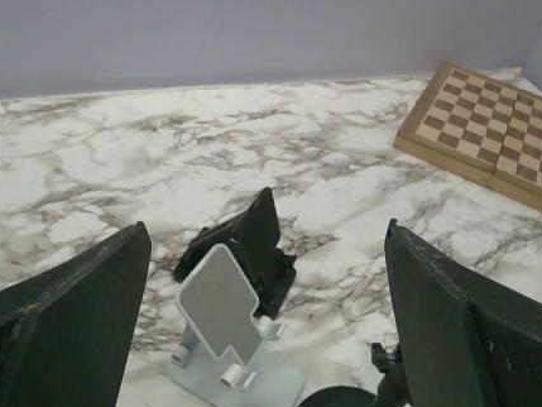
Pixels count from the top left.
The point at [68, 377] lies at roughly 3.9 inches from the camera.
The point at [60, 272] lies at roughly 4.2 inches from the camera.
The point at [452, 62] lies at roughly 36.1 inches from the camera.
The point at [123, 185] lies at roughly 23.5 inches from the camera.
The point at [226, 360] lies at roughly 17.4 inches from the camera.
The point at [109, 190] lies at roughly 23.1 inches from the camera.
